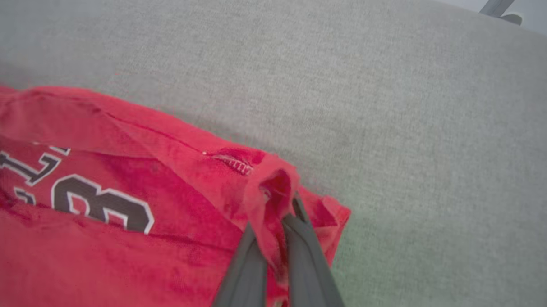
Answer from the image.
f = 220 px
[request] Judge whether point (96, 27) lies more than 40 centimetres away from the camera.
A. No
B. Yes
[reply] A
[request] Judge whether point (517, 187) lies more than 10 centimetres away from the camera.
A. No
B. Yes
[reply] B
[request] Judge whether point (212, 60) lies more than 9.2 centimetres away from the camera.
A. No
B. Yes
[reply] B
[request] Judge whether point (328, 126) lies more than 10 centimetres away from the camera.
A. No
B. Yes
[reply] B
